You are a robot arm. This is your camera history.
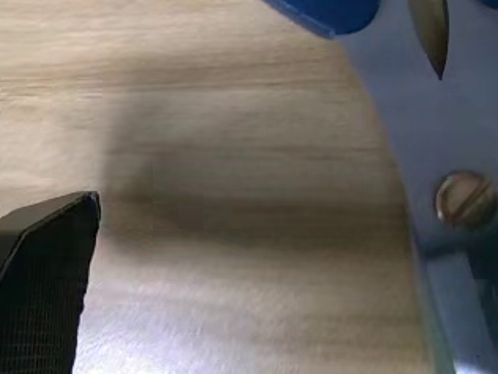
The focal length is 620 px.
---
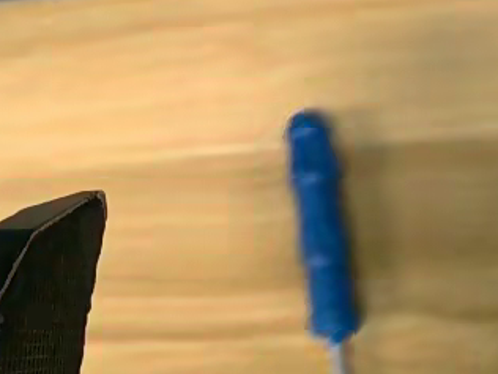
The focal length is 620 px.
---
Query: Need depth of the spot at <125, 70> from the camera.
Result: 29.2 centimeters
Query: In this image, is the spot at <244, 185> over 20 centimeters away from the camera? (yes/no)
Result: yes
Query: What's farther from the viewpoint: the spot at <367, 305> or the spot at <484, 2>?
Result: the spot at <484, 2>
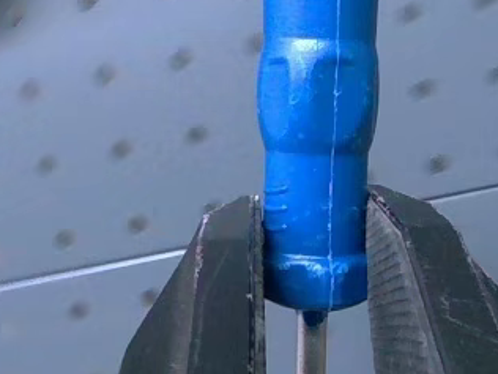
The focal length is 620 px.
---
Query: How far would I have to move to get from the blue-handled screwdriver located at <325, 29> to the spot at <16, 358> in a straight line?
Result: 20.3 centimeters
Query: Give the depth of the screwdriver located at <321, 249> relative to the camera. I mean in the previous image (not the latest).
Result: 22.5 centimeters
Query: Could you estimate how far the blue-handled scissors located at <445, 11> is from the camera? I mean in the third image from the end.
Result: 10.0 centimeters
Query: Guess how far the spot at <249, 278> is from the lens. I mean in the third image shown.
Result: 7.5 centimeters
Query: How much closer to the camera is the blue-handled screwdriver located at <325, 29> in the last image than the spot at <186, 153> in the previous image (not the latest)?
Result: 17.5 centimeters
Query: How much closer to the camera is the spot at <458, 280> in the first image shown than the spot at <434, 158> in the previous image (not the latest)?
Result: 14.6 centimeters
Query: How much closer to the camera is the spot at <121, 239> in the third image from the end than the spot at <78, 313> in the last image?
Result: 13.0 centimeters
